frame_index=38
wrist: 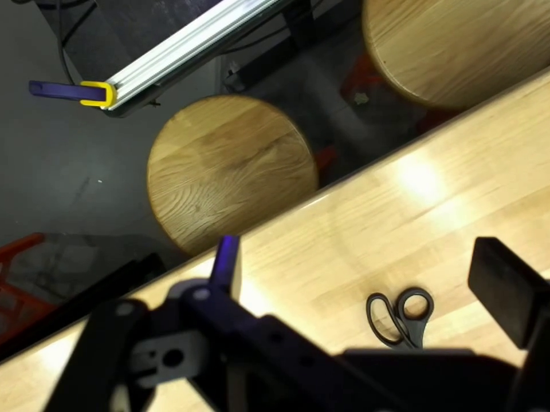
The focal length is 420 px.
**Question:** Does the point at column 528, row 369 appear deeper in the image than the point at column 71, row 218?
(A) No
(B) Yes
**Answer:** (A)

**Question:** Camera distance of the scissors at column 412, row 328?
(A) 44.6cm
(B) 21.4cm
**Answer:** (A)

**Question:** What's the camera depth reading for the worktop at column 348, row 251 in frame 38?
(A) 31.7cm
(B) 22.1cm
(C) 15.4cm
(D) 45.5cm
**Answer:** (D)

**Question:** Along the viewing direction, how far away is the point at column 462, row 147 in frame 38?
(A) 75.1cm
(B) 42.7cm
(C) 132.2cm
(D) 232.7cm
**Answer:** (B)

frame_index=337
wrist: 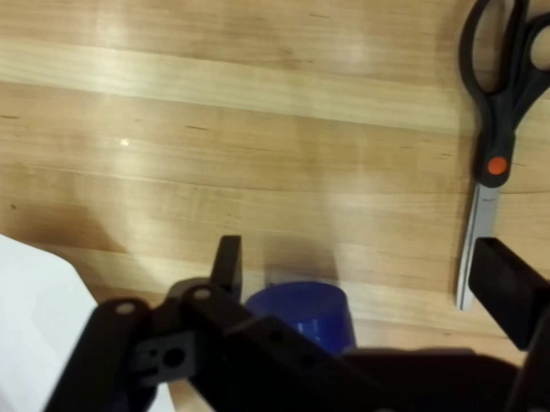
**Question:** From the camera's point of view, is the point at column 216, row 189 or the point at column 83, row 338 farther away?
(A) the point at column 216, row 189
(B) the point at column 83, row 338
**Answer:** (A)

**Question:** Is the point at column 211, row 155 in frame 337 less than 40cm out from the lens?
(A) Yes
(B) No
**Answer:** (A)

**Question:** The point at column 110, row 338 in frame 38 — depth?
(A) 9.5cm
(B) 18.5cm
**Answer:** (A)

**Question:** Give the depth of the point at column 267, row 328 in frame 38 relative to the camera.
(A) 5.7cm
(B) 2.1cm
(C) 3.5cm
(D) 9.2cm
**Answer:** (D)

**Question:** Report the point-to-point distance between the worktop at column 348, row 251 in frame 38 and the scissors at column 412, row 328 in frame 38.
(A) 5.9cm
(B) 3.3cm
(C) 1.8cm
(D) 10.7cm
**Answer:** (D)

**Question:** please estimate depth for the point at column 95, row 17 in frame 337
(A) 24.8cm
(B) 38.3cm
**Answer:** (A)

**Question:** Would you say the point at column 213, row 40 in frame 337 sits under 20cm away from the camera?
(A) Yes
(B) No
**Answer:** (B)

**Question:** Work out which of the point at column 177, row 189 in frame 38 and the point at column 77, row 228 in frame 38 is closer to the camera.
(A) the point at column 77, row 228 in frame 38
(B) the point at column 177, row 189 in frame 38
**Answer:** (B)

